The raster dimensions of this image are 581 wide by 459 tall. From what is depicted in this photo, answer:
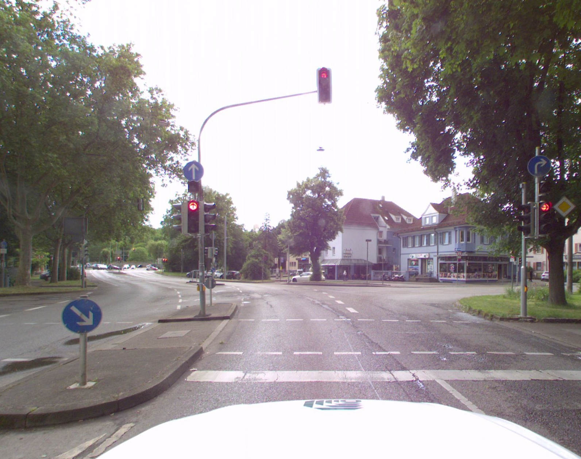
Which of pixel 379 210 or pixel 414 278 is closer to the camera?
pixel 414 278

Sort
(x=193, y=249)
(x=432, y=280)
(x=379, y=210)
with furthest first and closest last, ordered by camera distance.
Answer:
(x=193, y=249) → (x=379, y=210) → (x=432, y=280)

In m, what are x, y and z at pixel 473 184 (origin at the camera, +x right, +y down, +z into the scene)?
(8.59, -2.07, 16.05)

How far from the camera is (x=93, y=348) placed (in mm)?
7388

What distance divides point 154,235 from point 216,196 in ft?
67.0

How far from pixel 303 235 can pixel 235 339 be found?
1206 inches

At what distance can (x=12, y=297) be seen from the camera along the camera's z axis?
21017 millimetres

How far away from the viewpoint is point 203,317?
34.4 feet

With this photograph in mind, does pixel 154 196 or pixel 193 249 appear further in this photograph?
pixel 193 249

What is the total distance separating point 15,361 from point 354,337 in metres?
6.12

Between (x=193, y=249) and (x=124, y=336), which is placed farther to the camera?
(x=193, y=249)

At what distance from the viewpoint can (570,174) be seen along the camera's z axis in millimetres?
11884

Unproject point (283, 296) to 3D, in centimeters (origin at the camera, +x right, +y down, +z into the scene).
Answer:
(-34, 357, 1902)

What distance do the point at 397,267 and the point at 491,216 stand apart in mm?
38833

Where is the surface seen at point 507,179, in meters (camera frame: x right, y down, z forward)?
(8.76, -2.01, 13.62)

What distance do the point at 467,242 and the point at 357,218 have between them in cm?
2060

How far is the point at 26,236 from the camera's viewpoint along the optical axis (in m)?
24.9

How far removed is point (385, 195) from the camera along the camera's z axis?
66.1 meters

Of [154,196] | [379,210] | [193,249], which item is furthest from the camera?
[193,249]

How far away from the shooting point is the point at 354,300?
1605 centimetres

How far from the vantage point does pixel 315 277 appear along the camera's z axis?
38500 millimetres

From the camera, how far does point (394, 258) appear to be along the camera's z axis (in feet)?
195

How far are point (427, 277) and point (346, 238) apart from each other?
1522 cm
